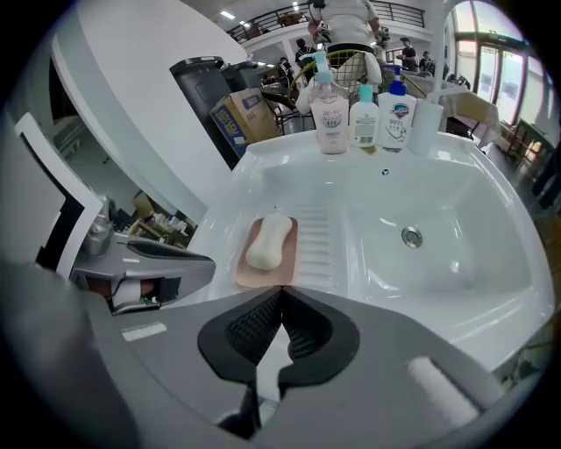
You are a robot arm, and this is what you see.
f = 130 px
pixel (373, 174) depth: 10.0 in
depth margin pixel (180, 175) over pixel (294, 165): 3.1 in
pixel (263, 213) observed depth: 11.1 in
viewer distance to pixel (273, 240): 7.3 in
